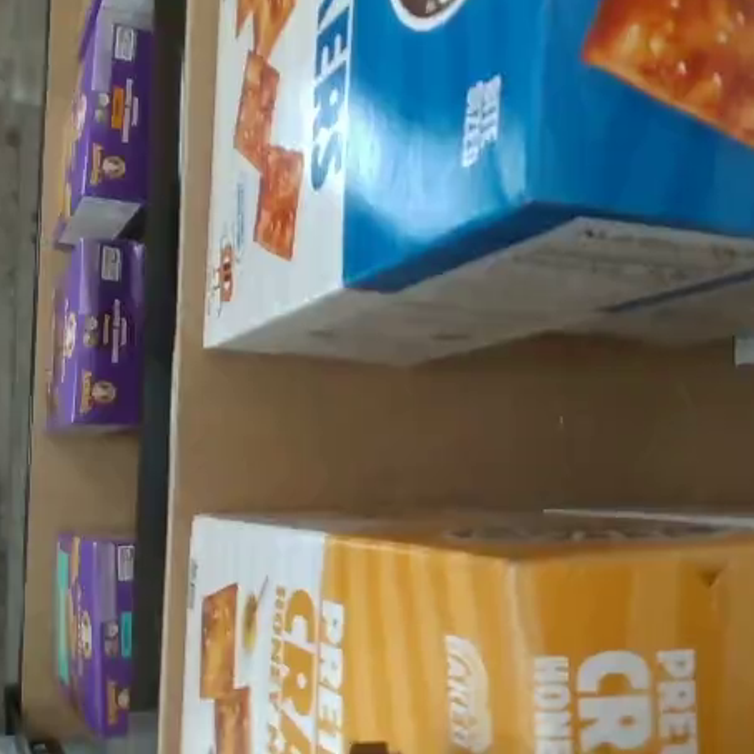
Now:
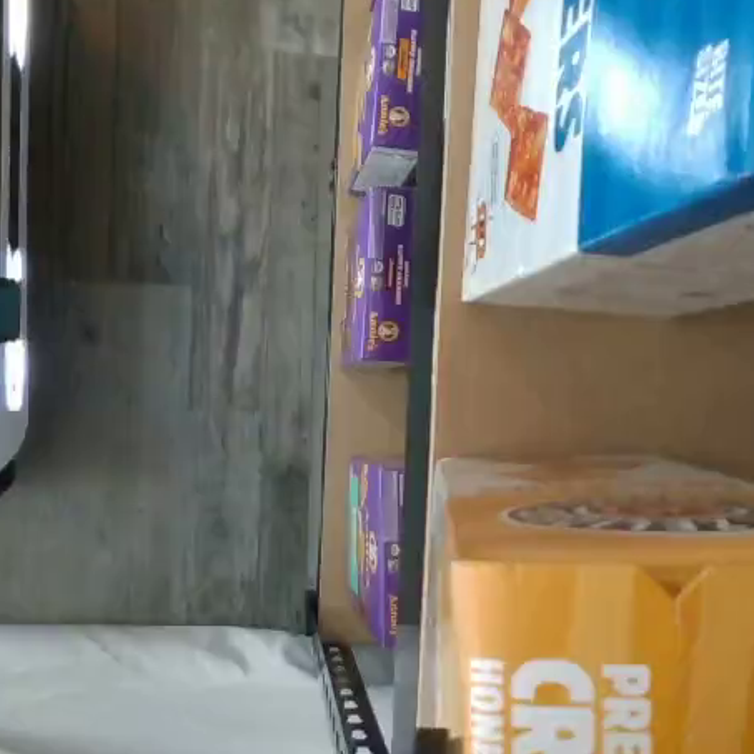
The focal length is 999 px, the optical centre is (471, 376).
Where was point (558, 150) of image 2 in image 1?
[316, 187]
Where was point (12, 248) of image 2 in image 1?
out of view
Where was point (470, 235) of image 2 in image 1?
[212, 279]
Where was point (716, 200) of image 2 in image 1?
[490, 230]
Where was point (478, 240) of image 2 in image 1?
[223, 283]
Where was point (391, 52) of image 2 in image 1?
[105, 100]
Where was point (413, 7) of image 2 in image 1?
[129, 56]
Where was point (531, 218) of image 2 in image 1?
[287, 257]
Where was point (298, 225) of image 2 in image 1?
out of view
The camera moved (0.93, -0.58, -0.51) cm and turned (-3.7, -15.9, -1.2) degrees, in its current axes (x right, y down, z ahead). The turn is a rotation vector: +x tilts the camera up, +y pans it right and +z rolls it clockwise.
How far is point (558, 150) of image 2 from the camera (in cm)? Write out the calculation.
In image 1: (316, 187)
Lens distortion: small
Corrected for the turn = (316, 187) rotated by (3.7, 15.9, 1.2) degrees = (600, 119)
Disparity in x = 600 - 558 = 42 px
Pixels from centre = 600 - 471 = 129 px
Depth = (focal length * move right - pixels from centre * move ahead) / disparity = (999 * 0.93 - 129 * (-0.51)) / 42 = (929.07 - (-65.79)) / 42 = 994.86 / 42 = 23.7 cm
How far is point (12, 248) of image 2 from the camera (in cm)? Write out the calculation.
In image 1: out of view, so can't triangulate
Depth by eye ~ 71.2 cm
